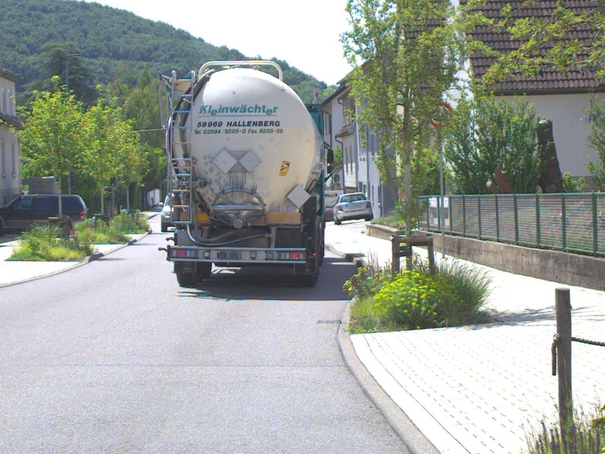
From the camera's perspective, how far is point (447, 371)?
46.2 ft

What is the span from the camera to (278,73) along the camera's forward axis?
2604 centimetres

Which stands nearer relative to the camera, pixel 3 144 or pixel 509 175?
pixel 509 175

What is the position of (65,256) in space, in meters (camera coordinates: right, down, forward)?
(-5.88, 0.73, 39.07)

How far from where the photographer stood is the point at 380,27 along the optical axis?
1997cm

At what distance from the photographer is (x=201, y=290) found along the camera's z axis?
88.8ft

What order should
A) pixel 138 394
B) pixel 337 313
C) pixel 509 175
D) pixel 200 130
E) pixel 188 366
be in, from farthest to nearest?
1. pixel 509 175
2. pixel 200 130
3. pixel 337 313
4. pixel 188 366
5. pixel 138 394

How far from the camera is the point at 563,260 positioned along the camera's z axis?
982 inches

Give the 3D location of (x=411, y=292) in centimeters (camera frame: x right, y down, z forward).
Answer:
(129, 78, 1881)

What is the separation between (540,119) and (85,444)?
32.3 metres

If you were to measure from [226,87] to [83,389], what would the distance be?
511 inches

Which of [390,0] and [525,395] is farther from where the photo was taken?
[390,0]

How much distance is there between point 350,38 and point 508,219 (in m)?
11.8

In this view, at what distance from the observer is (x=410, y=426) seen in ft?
36.1

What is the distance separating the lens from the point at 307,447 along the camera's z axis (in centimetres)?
1015

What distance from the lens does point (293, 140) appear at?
25734mm

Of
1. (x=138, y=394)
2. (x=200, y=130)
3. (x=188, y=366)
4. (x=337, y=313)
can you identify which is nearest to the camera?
(x=138, y=394)

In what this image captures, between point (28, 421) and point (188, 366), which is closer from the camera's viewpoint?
point (28, 421)

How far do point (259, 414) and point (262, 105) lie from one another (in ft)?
46.9

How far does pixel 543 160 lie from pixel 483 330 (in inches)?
946

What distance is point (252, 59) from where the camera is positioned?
2628cm

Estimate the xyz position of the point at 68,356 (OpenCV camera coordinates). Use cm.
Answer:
(-241, 133, 1618)

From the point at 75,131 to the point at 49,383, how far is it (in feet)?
95.7
